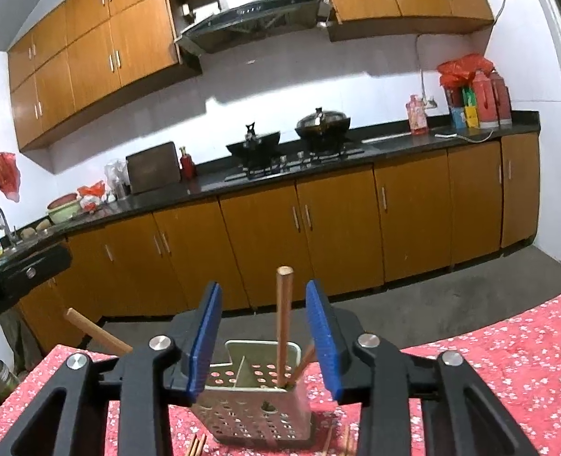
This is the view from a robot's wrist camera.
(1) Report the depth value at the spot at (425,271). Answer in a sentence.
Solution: The distance between the lens and the spot at (425,271) is 1.47m.
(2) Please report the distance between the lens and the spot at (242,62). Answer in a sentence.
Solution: The camera's distance to the spot at (242,62) comes out to 1.65m.
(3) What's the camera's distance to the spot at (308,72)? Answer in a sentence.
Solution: The spot at (308,72) has a depth from the camera of 1.65m.
